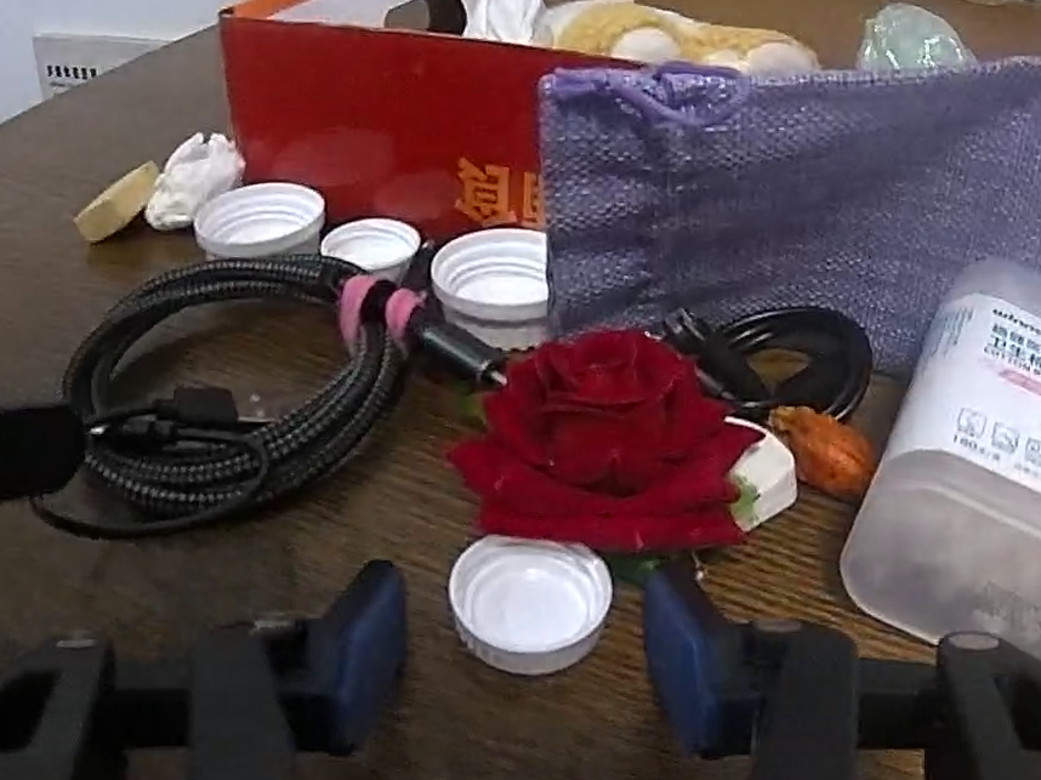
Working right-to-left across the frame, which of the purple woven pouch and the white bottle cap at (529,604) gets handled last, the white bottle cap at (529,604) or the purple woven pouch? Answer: The white bottle cap.
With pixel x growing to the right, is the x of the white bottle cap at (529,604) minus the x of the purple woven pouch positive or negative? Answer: Negative.
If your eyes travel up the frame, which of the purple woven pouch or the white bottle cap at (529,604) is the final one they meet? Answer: The purple woven pouch.
